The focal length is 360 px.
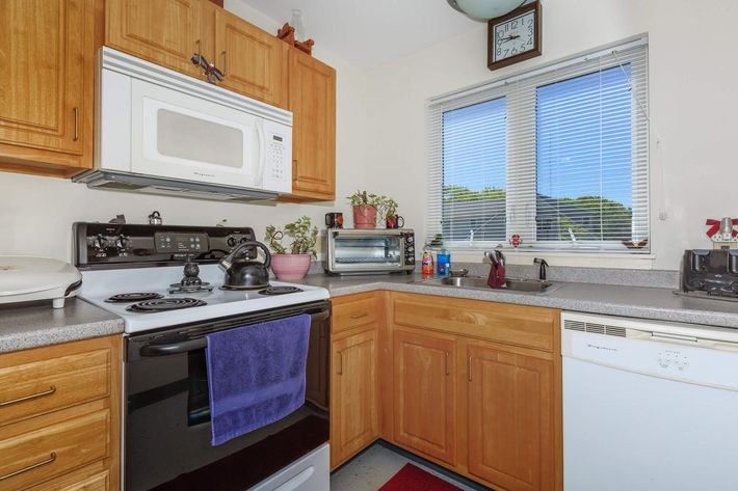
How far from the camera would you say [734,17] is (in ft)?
5.24

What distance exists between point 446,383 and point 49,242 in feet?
6.03

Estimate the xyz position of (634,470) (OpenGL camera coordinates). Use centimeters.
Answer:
(93, -79, -127)

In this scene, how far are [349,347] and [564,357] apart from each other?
0.97 m

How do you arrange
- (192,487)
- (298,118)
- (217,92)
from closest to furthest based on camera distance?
(192,487) < (217,92) < (298,118)

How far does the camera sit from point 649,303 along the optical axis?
51.6 inches

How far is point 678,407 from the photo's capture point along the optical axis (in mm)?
1188

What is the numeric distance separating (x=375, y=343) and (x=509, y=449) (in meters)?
0.80

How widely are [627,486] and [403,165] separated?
2191mm

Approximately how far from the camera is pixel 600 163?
2.00m

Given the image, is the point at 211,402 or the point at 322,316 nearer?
the point at 211,402

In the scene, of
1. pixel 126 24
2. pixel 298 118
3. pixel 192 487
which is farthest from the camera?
pixel 298 118

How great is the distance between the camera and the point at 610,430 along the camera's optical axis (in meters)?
1.32

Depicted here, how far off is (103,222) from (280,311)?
0.90m

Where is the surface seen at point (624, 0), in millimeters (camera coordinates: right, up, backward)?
(1319, 1268, -1867)

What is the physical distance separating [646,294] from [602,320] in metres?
0.41

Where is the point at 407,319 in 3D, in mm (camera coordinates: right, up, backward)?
(207, -393, -1923)

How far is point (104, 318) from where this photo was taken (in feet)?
3.47

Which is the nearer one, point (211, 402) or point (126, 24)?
point (211, 402)

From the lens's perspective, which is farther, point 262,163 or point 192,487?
point 262,163

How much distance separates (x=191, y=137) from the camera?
5.13 ft

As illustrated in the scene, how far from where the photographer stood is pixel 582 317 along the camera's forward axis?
138cm

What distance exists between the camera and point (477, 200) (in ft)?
8.13
